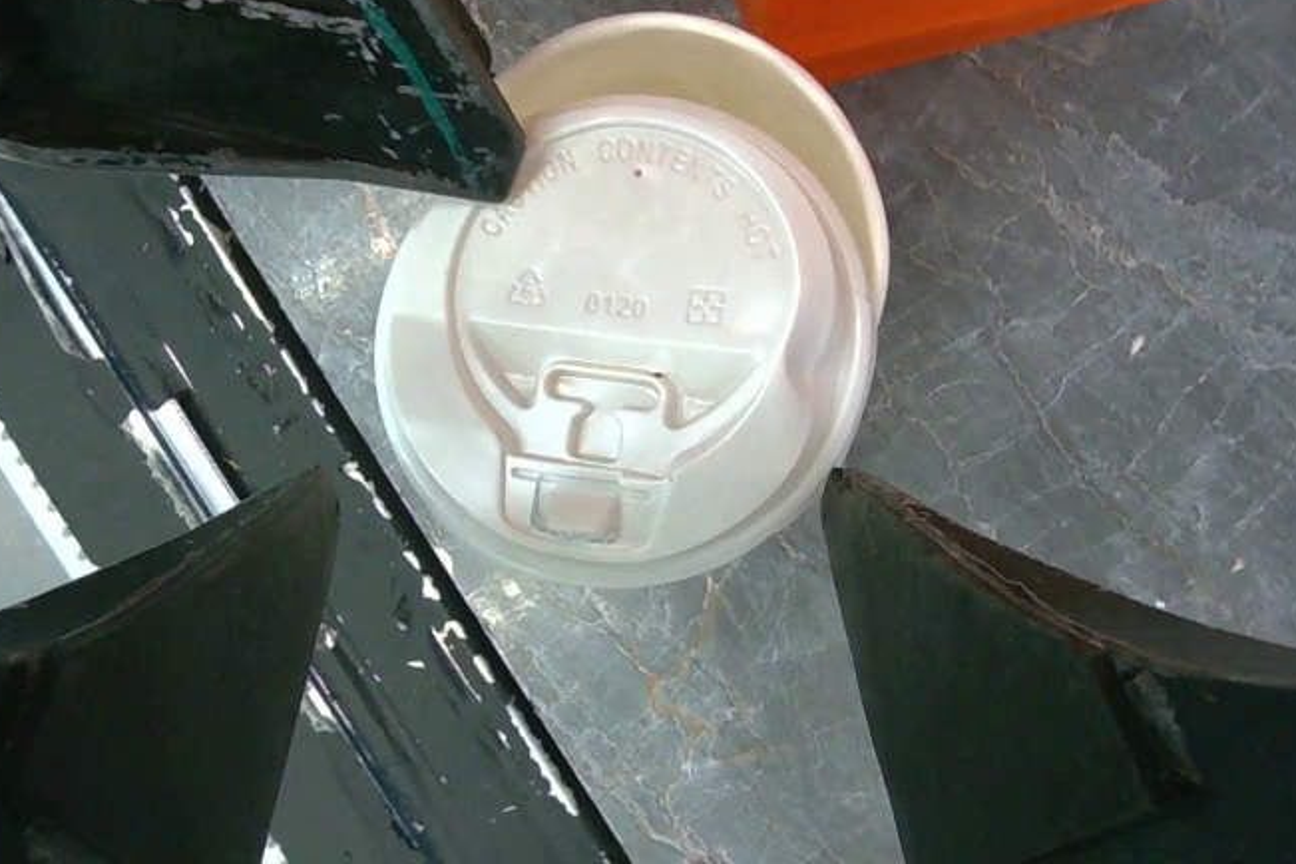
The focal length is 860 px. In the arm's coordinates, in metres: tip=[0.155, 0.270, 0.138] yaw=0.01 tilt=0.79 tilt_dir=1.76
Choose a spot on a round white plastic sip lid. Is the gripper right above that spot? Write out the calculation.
Round white plastic sip lid: pixel (624, 337)
Spot straight below the gripper: (580, 482)
Offset right in the image ≈ 0.007 m
Offset up in the image ≈ 0.026 m
Image right, in the arm's axes = (cos(yaw), sin(yaw)) = (cos(0.01), sin(0.01)) = (1.000, 0.010)
Image up, in the arm's axes = (-sin(yaw), cos(yaw)) = (-0.010, 1.000)
Move = offset right × image right + offset up × image up = 0.007 × (1.000, 0.010) + 0.026 × (-0.010, 1.000) = (0.007, 0.026) m
Target = tip + move = (0.155, 0.270) + (0.007, 0.026) = (0.162, 0.296) m
Length of the move = √(0.007² + 0.026²) = 0.027 m
Lined up (within 0.02 m)? 0.027 ≥ 0.02, so no
